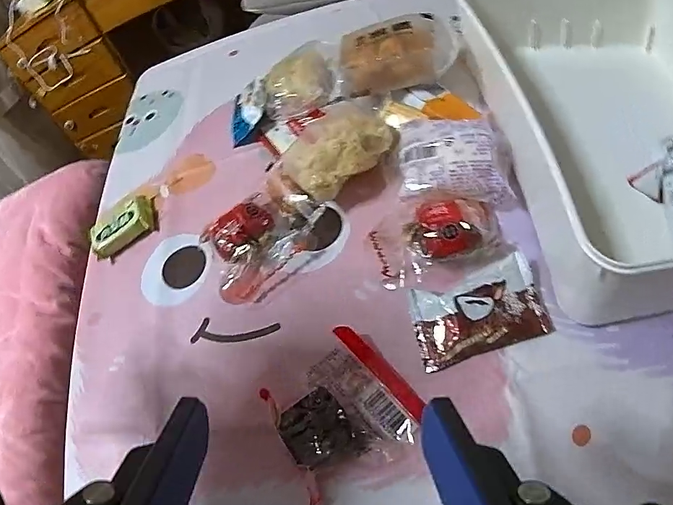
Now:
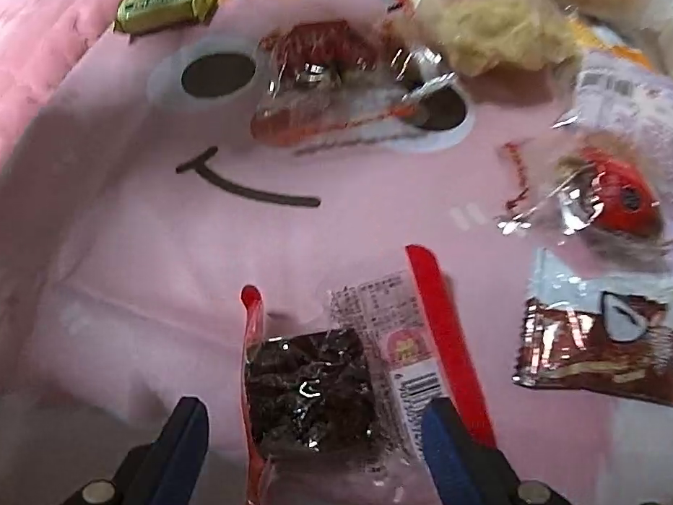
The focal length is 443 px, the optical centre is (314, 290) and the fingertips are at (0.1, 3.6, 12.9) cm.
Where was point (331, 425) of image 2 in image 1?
[332, 439]
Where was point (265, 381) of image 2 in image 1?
[290, 432]
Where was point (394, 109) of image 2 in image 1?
[296, 246]
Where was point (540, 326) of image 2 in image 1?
[428, 334]
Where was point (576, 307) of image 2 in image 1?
[442, 315]
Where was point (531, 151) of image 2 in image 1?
[387, 228]
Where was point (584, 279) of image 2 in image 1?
[443, 294]
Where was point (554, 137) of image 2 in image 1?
[399, 210]
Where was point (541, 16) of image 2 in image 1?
[358, 131]
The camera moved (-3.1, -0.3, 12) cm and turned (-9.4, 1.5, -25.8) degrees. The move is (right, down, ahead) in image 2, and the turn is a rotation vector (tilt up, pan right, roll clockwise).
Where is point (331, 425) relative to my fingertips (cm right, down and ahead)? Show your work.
In image 1: (332, 439)
Lens distortion: small
Corrected for the turn = (332, 439) rotated by (9.4, -1.5, 25.8) degrees = (272, 355)
Parallax in y = 355 - 425 = -70 px
Pixels from centre = 355 - 290 = 65 px
Depth = (focal length * move down - pixels from centre * move ahead) / parallax = (443 * (-0.3) - 65 * 12) / (-70) = (-132.9 - 780) / (-70) = -912.9 / (-70) = 13.0 cm
Right of the camera = (x - centre x) * depth / focal length = (331 - 314) * 13.0 / 443 = 0.5 cm
Down from the camera = (y - centre y) * depth / focal length = (425 - 290) * 13.0 / 443 = 4.0 cm
From the fingertips = (right, down, depth) - fingertips = (0.5, 4.0, 13.0) - (0.1, 3.6, 12.9) = (0.4, 0.4, 0.1) cm
Between the fingers? yes
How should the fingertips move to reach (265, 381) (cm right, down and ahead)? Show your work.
In image 1: (290, 432)
Lens distortion: small
Corrected for the turn = (290, 432) rotated by (9.4, -1.5, 25.8) degrees = (238, 332)
Parallax in y = 332 - 381 = -49 px
Pixels from centre = 332 - 290 = 42 px
Depth = (focal length * move down - pixels from centre * move ahead) / parallax = (443 * (-0.3) - 42 * 12) / (-49) = (-132.9 - 504) / (-49) = -636.9 / (-49) = 13.0 cm
Right of the camera = (x - centre x) * depth / focal length = (265 - 314) * 13.0 / 443 = -1.4 cm
Down from the camera = (y - centre y) * depth / focal length = (381 - 290) * 13.0 / 443 = 2.7 cm
From the fingertips = (right, down, depth) - fingertips = (-1.4, 2.7, 13.0) - (0.1, 3.6, 12.9) = (-1.5, -0.9, 0.1) cm
Between the fingers? yes
